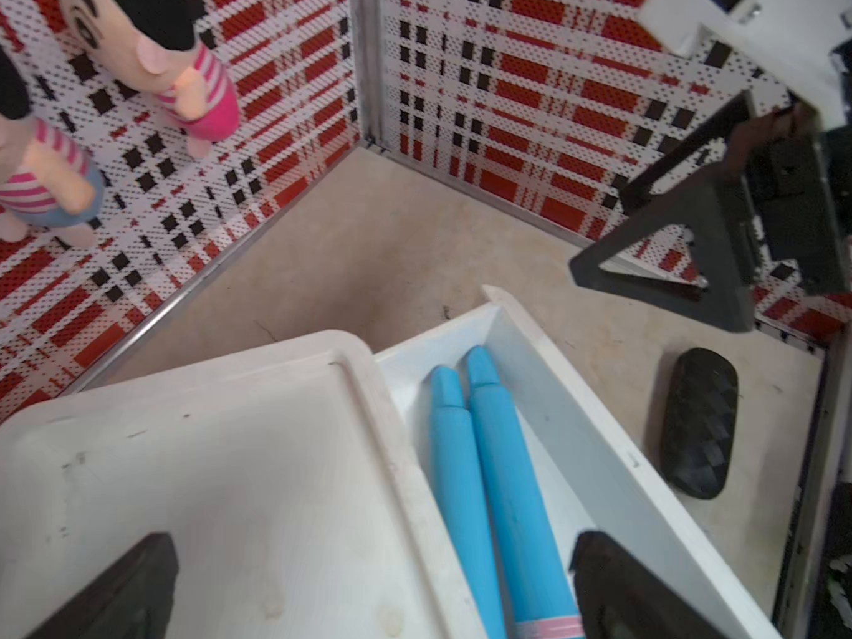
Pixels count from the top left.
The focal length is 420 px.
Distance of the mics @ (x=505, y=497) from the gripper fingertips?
0.196 m

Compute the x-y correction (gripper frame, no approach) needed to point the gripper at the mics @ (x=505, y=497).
0.084 m right, then 0.126 m down

